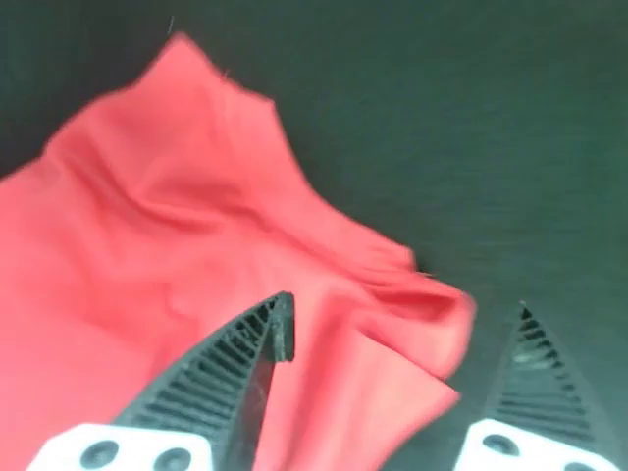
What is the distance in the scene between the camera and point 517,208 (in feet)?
0.739

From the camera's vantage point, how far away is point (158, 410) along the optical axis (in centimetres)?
8.6

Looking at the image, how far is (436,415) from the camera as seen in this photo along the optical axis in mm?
218

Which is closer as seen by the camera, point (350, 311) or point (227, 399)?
point (227, 399)

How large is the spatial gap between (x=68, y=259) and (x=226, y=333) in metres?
0.166

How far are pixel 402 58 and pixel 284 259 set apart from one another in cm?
12.4

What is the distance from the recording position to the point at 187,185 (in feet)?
0.765

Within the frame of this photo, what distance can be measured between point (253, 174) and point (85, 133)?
93 mm

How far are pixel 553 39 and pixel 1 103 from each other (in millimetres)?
300

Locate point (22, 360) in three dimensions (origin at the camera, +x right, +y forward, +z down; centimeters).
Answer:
(-15.7, 23.1, 6.5)

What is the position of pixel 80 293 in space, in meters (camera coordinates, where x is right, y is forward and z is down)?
(-0.127, 0.234, 0.030)

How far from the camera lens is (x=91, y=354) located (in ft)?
0.756

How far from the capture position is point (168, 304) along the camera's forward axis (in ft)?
0.760

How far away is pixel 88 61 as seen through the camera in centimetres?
24.2

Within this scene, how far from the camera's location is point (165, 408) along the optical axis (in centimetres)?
8.6

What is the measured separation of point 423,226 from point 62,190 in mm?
191

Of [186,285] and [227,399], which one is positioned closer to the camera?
[227,399]

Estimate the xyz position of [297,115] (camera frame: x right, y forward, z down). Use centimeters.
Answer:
(-1.4, 23.5, -6.4)

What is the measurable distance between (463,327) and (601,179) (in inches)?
4.07

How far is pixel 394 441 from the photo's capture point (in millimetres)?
214
